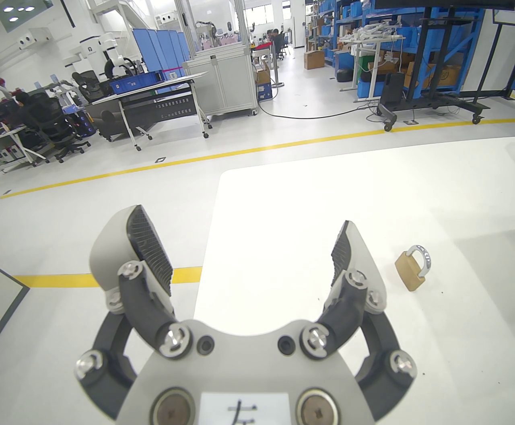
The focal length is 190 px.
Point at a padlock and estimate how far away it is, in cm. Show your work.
Position in the image: (411, 268)
Edges: (405, 251), (424, 281)
Size in the image = sqrt((424 - 405)**2 + (281 - 251)**2) = 36 px
Physical size ~ 4.3 cm
Depth = focal length * physical size / size in the image = 190 * 4.3 / 36 = 22.7 cm
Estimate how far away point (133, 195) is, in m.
1.900
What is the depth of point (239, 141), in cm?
242.2
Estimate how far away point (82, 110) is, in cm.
373.2
